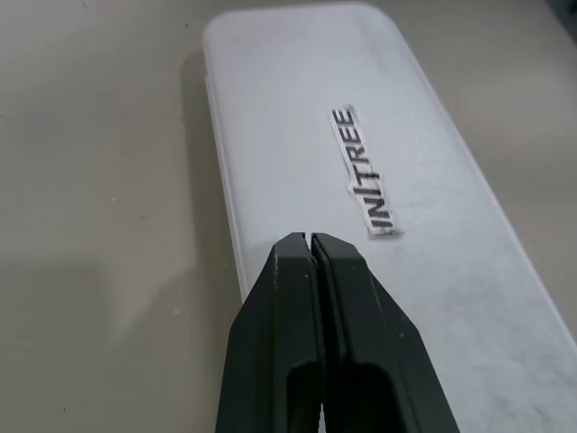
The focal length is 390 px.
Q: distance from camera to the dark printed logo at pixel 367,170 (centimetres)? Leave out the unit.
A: 12.2
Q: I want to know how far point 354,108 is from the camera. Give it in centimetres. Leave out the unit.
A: 13.6
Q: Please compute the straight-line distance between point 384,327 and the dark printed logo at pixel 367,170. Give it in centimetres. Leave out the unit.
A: 6.8
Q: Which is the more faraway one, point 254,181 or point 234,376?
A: point 254,181
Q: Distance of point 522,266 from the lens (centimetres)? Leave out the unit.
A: 10.7
